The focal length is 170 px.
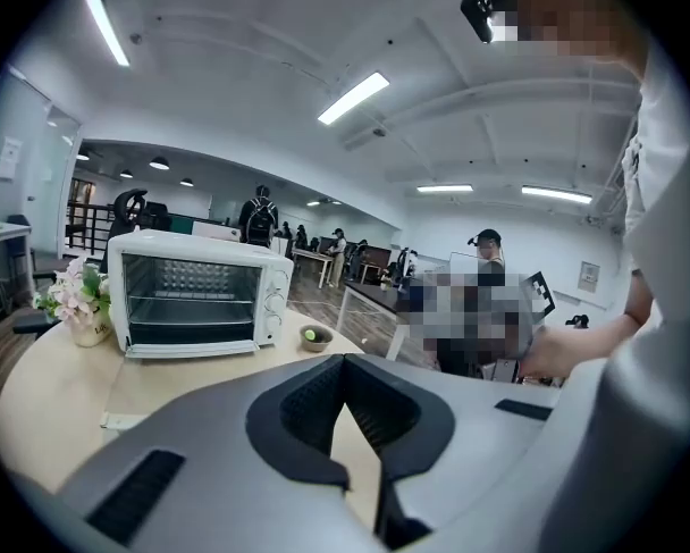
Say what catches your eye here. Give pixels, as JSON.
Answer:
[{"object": "wire rack", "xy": [188, 306]}]

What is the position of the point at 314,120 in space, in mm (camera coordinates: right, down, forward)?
(-598, -3162, 2733)

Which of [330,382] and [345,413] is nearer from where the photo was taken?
[330,382]

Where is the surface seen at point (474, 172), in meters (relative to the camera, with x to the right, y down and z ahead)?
(2.787, -2.215, 2.819)

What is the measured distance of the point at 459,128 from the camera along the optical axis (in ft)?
6.537

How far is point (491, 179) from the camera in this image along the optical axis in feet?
9.054

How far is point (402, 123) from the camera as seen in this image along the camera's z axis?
2.324m

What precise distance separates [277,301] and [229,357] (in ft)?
0.635

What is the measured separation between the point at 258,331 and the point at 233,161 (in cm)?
353.1

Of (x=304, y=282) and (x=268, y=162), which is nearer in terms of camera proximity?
(x=268, y=162)

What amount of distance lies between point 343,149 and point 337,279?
3.147 m

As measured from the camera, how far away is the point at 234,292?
0.570 meters

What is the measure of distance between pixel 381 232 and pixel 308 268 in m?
2.596

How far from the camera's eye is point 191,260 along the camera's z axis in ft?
0.924

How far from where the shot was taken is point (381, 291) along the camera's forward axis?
5.456 ft

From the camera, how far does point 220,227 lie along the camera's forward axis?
97.27 inches

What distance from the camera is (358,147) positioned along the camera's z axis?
10.671ft

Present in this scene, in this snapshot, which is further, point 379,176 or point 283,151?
point 379,176
